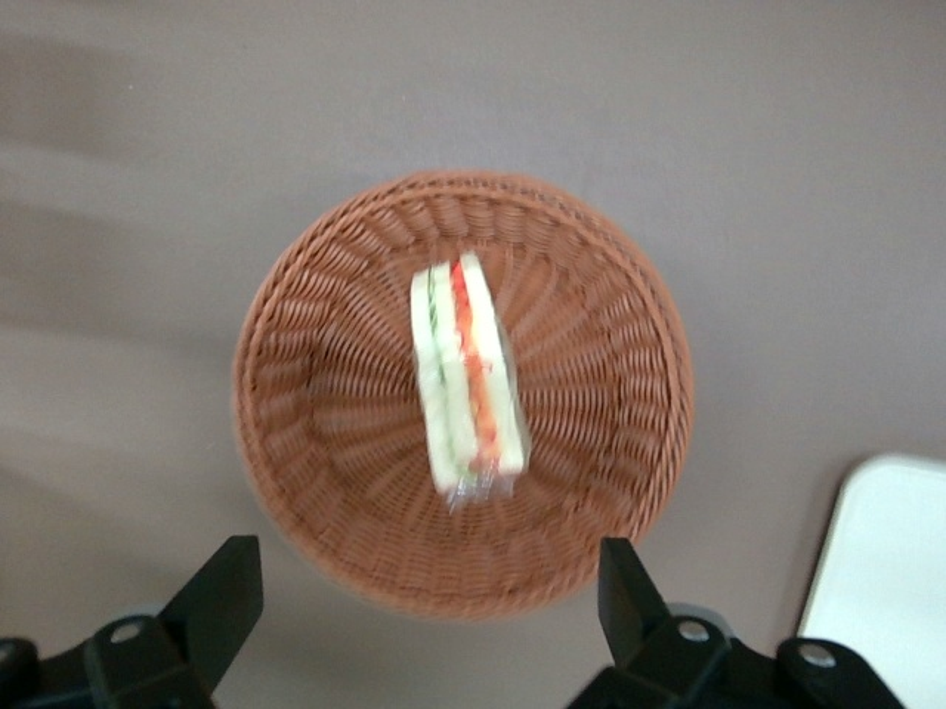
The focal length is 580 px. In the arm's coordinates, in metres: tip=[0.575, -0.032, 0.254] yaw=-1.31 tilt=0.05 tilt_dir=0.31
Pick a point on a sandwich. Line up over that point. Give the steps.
Sandwich: pixel (469, 381)
Spot straight below the gripper: (452, 433)
Offset right in the picture ≈ 0.009 m
Offset up in the picture ≈ 0.025 m
Picture right, in the arm's axes = (cos(yaw), sin(yaw)) = (cos(-1.31), sin(-1.31)) = (0.258, -0.966)
Picture up, in the arm's axes = (-sin(yaw), cos(yaw)) = (0.966, 0.258)
Move = offset right · picture right + offset up · picture up = 0.009 · (0.258, -0.966) + 0.025 · (0.966, 0.258) = (0.026, -0.002) m
Target = tip + move = (0.575, -0.032) + (0.026, -0.002) = (0.601, -0.034) m
Length of the move = √(0.026² + (-0.002)²) = 0.026 m
Already lined up (within 0.02 m)? 0.026 ≥ 0.02, so no
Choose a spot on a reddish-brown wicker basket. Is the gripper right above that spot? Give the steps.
Reddish-brown wicker basket: pixel (328, 415)
Spot straight below the gripper: (452, 433)
Offset right in the picture ≈ -0.093 m
Offset up in the picture ≈ -0.014 m (measured in the arm's xy plane; from this camera angle, the point appears above the landing spot)
Picture right, in the arm's axes = (cos(yaw), sin(yaw)) = (cos(-1.31), sin(-1.31)) = (0.258, -0.966)
Picture up, in the arm's axes = (-sin(yaw), cos(yaw)) = (0.966, 0.258)
Move = offset right · picture right + offset up · picture up = -0.093 · (0.258, -0.966) + (-0.014) · (0.966, 0.258) = (-0.038, 0.086) m
Target = tip + move = (0.575, -0.032) + (-0.038, 0.086) = (0.537, 0.054) m
Length of the move = √((-0.038)² + 0.086²) = 0.094 m
Lined up (within 0.02 m)? 0.094 ≥ 0.02, so no
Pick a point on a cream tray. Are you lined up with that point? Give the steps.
Cream tray: pixel (890, 593)
Spot straight below the gripper: (452, 433)
Offset right in the picture ≈ 0.330 m
Offset up in the picture ≈ -0.160 m
Picture right, in the arm's axes = (cos(yaw), sin(yaw)) = (cos(-1.31), sin(-1.31)) = (0.258, -0.966)
Picture up, in the arm's axes = (-sin(yaw), cos(yaw)) = (0.966, 0.258)
Move = offset right · picture right + offset up · picture up = 0.330 · (0.258, -0.966) + (-0.160) · (0.966, 0.258) = (-0.069, -0.360) m
Target = tip + move = (0.575, -0.032) + (-0.069, -0.360) = (0.506, -0.392) m
Length of the move = √((-0.069)² + (-0.360)²) = 0.367 m
Lined up (within 0.02 m)? 0.367 ≥ 0.02, so no
